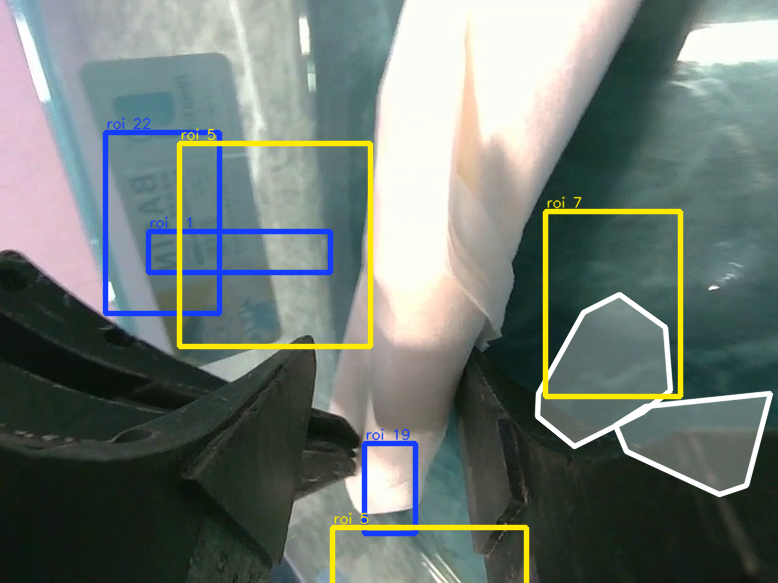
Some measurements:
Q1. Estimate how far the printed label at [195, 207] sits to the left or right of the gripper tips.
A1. 2.8 inches to the left

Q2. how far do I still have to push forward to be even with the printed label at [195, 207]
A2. 2.3 inches

